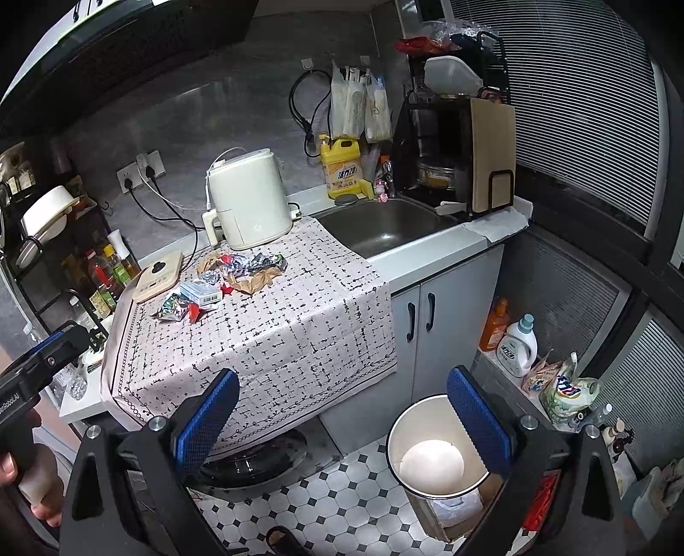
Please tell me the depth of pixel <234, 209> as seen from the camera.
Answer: about 0.636 metres
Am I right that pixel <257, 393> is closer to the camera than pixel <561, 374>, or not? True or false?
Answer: true
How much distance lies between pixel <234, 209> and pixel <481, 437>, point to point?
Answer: about 0.709 metres
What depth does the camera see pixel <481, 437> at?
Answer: about 0.075 metres
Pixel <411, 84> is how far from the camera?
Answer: about 0.651 metres
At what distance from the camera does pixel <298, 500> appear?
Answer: about 0.898 metres
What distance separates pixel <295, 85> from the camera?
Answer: about 0.682 metres
